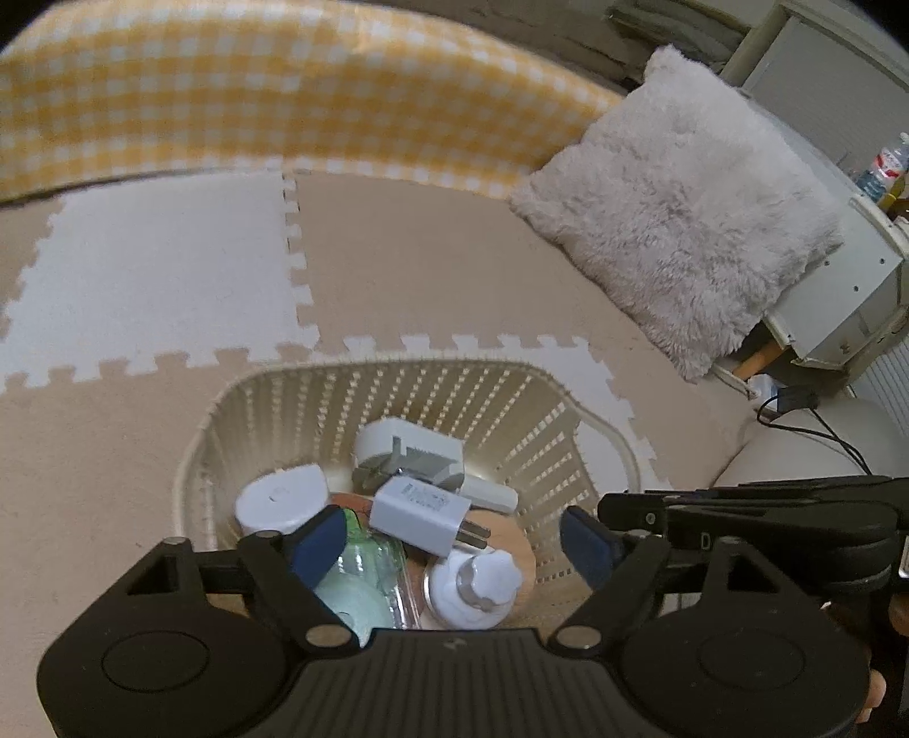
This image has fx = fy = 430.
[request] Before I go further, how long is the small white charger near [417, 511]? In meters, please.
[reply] About 0.063 meters.
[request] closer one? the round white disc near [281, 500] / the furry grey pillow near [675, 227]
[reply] The round white disc.
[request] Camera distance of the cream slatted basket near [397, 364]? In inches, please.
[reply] About 7.8 inches.
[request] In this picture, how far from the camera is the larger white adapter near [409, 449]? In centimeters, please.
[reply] About 22.1 centimeters.
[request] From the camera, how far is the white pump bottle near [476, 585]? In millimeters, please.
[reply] About 193 millimeters.
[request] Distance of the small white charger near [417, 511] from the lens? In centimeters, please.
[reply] About 20.8 centimeters.
